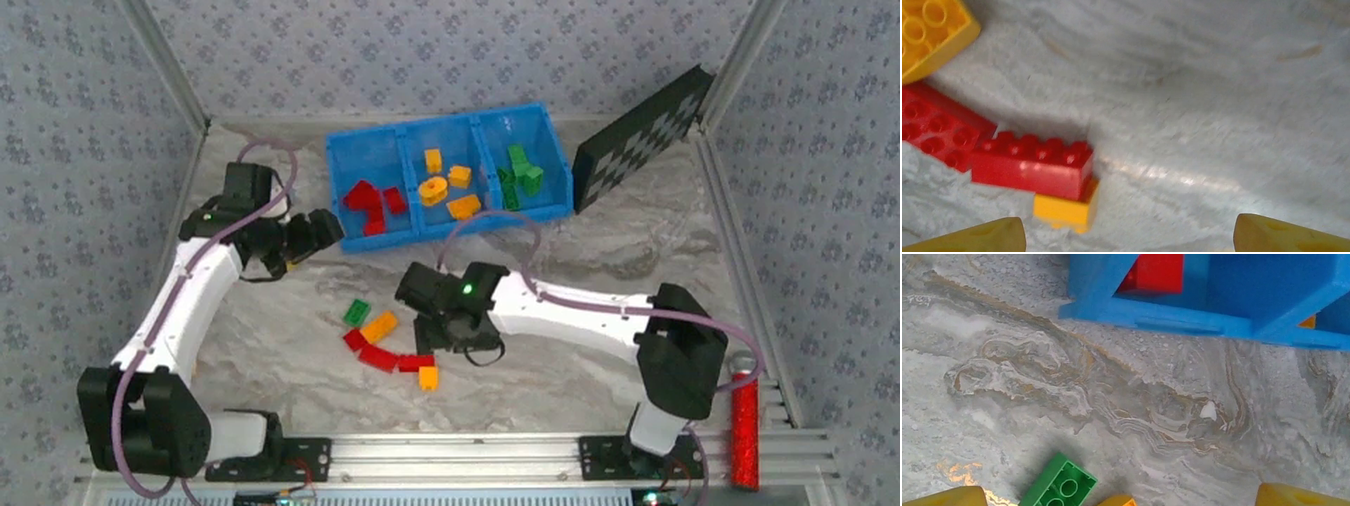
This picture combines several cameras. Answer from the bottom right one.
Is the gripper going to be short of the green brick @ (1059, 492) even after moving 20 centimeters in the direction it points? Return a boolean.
false
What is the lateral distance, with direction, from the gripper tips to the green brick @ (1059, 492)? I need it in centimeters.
4.2 centimeters left
